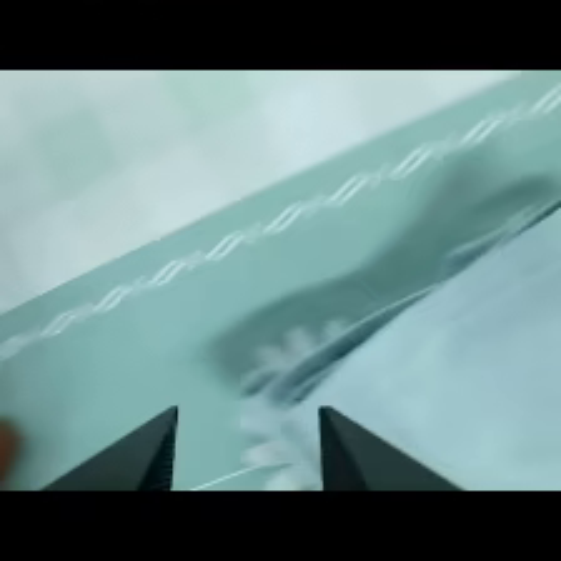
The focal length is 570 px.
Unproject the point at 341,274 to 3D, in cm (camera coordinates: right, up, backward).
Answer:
(5.2, 2.0, -30.2)

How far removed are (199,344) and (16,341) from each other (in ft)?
0.366

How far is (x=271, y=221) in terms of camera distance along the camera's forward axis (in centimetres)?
30.4

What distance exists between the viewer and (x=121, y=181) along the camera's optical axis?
314 mm

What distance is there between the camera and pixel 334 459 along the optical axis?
0.571ft

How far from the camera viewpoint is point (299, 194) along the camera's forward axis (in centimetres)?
30.0

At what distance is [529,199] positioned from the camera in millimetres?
282

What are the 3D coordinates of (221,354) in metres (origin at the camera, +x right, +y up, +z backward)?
(-0.012, -0.024, -0.319)

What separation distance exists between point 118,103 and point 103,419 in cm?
17.9

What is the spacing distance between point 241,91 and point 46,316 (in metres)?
0.168

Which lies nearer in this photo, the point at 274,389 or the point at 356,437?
the point at 356,437

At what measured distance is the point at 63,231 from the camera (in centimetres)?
32.4

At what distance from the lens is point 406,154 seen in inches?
11.37

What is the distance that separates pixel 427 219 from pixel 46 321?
0.219 m

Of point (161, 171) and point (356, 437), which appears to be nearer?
point (356, 437)

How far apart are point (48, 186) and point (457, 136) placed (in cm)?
21.8

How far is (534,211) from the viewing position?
0.283 metres

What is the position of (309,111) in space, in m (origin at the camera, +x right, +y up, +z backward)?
(0.034, 0.102, -0.294)

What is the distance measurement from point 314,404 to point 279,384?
0.022 metres

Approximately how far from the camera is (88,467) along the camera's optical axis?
14.2 cm
